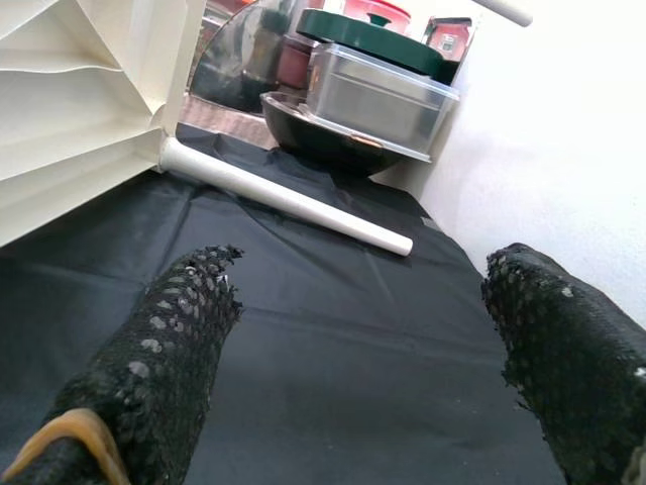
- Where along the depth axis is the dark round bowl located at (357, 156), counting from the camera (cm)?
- 84.9 centimetres
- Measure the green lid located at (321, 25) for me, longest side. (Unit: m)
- 0.302 metres
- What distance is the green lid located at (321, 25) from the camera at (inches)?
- 31.3 inches
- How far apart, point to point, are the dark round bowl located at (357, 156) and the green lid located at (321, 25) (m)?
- 0.262 metres
